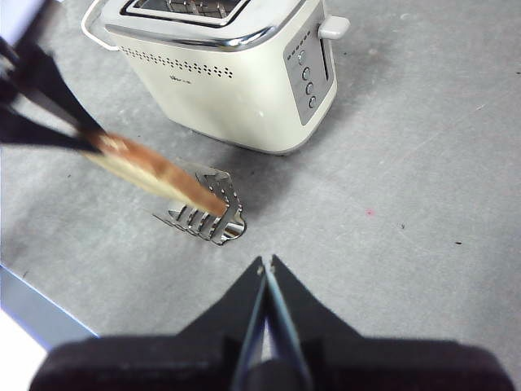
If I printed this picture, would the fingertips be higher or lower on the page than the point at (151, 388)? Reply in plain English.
The fingertips are higher in the picture.
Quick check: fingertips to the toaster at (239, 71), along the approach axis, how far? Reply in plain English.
0.264 m or so.
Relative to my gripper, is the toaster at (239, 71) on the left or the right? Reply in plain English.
Hmm, left.
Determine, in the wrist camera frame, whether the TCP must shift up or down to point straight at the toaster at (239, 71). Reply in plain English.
Nudge it up.
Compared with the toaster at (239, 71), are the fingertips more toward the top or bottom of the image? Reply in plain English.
The fingertips are nearer the bottom of the image than the toaster at (239, 71).
